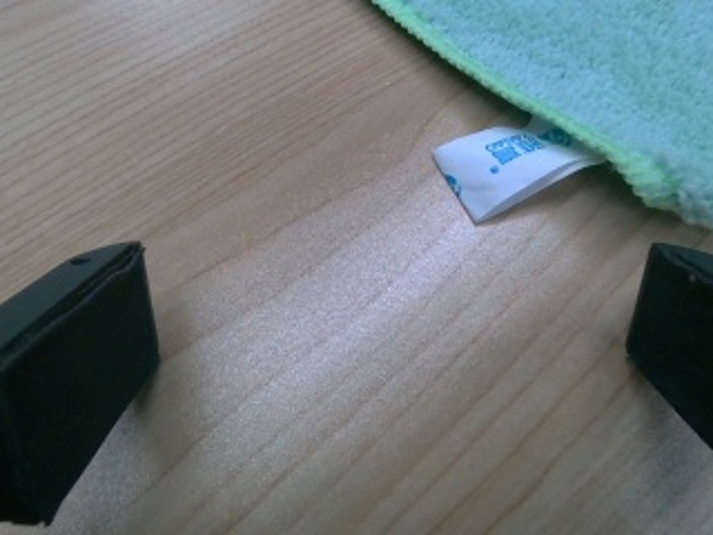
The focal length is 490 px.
From where this photo was taken, how far away is the surface at <506, 208>? Round it. Spell it out.
eleven centimetres

what is distance of the surface at <524, 382> to the camera
Round it. Spell it out.
nine centimetres

What's the 3D distance the surface at <192, 406> to the surface at <342, 420>? Round it. Spell it out.
three centimetres

Check whether the distance from the camera to the surface at <154, 388> is below 5 centimetres. Return a boolean.
false

Is the surface at <342, 420> at less than 7 centimetres from the camera? Return a boolean.
false

What's the distance between the surface at <506, 208> and the surface at <524, 382>? Round it. Spell it out.
four centimetres

